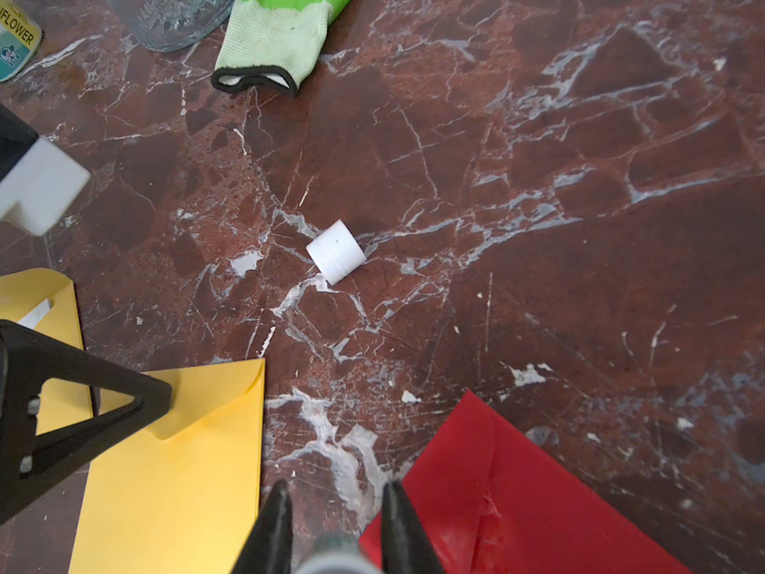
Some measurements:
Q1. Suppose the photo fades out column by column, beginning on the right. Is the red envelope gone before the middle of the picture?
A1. yes

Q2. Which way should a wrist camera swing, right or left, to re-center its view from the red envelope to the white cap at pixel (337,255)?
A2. left

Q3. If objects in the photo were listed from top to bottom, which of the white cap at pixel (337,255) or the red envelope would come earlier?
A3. the white cap

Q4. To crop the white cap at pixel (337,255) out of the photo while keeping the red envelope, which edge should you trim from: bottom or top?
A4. top

